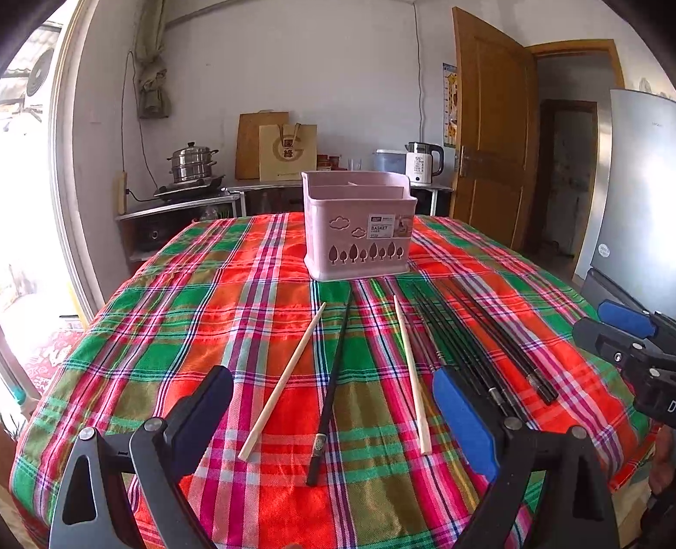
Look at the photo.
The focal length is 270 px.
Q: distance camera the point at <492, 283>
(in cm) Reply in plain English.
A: From the viewpoint of this photo, the point at <492, 283> is 35.1cm away.
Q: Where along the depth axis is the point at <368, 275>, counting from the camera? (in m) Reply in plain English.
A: The point at <368, 275> sits 0.368m from the camera.
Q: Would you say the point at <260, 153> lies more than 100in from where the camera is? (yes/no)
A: No.
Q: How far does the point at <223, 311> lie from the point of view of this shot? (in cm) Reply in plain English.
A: The distance between the lens and the point at <223, 311> is 27.9cm.
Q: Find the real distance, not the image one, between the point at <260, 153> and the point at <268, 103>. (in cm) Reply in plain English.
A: The direct distance between the point at <260, 153> and the point at <268, 103> works out to 45.6cm.
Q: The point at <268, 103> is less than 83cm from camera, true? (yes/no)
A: No.
